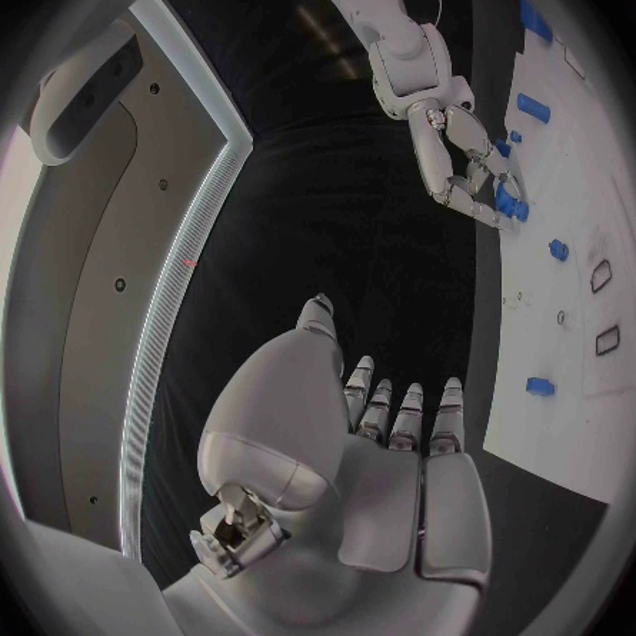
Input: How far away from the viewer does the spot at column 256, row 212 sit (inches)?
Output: 41.0 inches
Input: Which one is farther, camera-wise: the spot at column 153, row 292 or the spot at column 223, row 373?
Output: the spot at column 153, row 292
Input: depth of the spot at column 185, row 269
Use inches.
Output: 45.9 inches
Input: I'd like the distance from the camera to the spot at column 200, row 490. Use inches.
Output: 28.8 inches
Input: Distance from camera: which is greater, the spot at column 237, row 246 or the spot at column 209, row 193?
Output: the spot at column 209, row 193
